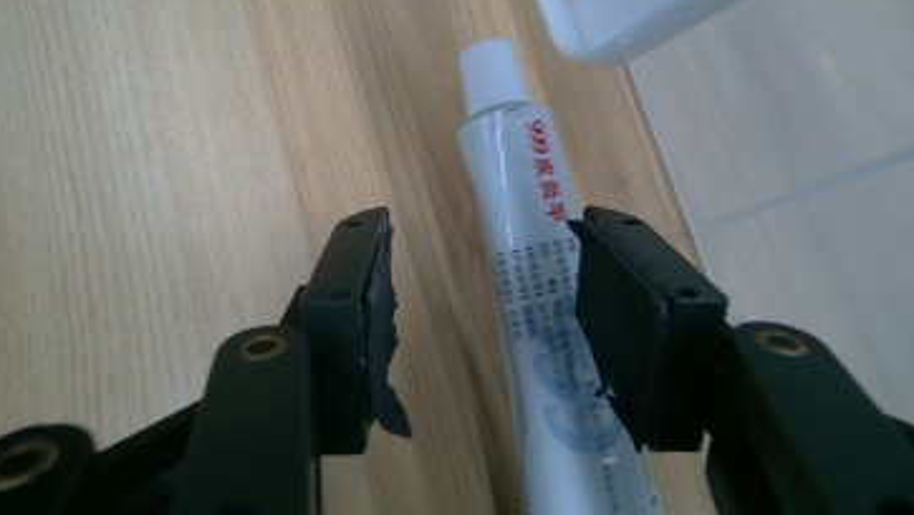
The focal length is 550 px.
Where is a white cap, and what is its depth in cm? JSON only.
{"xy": [491, 71], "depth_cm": 10.3}
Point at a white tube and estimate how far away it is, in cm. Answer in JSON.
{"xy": [584, 470], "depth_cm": 9.5}
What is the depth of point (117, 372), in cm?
11.6
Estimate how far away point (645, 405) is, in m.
0.072
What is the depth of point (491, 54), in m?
0.104
